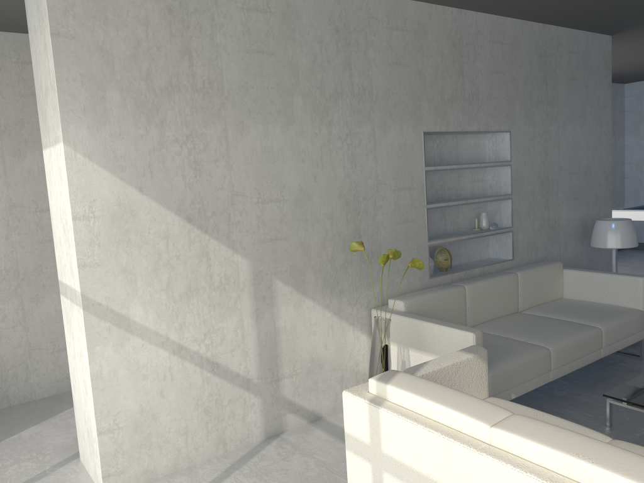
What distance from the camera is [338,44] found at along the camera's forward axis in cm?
324

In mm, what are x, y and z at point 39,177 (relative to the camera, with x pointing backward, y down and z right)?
(-3840, -444, -1946)

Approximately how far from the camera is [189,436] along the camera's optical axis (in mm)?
2838

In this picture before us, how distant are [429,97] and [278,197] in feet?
4.42

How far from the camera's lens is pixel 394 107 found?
3.52 meters

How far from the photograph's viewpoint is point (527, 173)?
4367mm

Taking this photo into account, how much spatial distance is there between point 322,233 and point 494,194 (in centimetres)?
180

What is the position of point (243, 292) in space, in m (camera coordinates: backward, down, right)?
(-2.97, 0.27, -0.42)

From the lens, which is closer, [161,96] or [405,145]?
[161,96]

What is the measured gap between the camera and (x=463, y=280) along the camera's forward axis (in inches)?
151

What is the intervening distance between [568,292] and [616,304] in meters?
0.37

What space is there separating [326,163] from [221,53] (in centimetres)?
84

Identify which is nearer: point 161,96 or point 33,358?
point 161,96

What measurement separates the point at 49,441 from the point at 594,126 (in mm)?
4820

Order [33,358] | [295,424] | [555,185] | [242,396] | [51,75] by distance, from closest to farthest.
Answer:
1. [51,75]
2. [242,396]
3. [295,424]
4. [33,358]
5. [555,185]

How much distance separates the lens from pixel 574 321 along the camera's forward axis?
12.1 feet

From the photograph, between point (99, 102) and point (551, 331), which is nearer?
point (99, 102)

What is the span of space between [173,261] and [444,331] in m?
1.46

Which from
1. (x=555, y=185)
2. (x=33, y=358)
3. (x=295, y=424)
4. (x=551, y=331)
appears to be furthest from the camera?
(x=555, y=185)

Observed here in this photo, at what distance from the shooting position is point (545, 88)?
4.44 metres

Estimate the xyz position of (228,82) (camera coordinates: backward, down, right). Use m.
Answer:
(-2.85, -0.81, -0.48)

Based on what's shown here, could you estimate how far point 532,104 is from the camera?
4.35 metres

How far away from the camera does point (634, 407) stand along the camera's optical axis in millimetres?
2856
